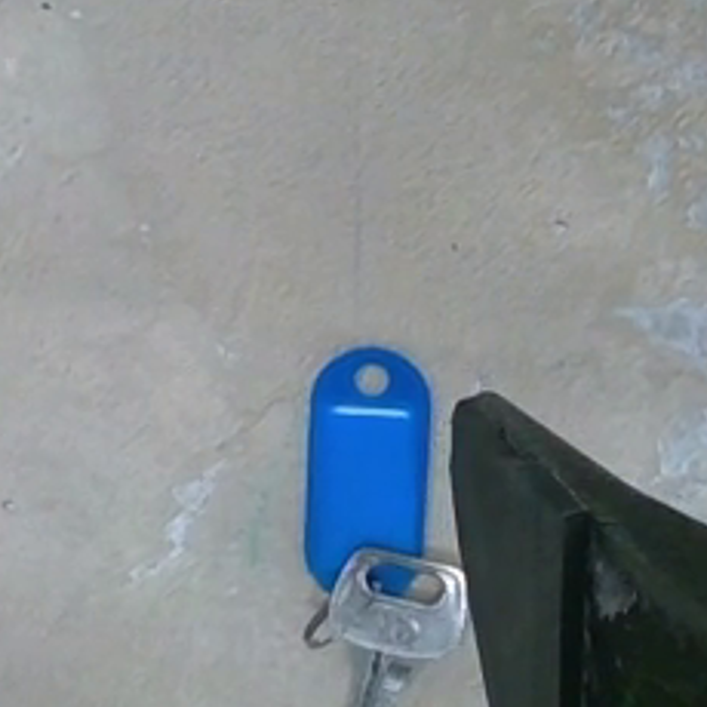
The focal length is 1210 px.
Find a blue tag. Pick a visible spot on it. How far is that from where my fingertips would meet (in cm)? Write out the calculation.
Where the fingertips would meet: at (211, 421), depth ≈ 15.0 cm
Blue tag: at (367, 401), depth ≈ 22.1 cm
Forward = object depth - fingertip depth = 22.1 - 15.0 = 7.1 cm
Right of the fingertips ≈ 2.8 cm
Down from the fingertips ≈ 0.4 cm
Distance = √(forward² + right² + down²) = √(7.1² + 2.8² + 0.4²) = 7.6 cm
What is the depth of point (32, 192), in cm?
22.6
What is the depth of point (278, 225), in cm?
22.1
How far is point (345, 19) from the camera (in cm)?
21.4
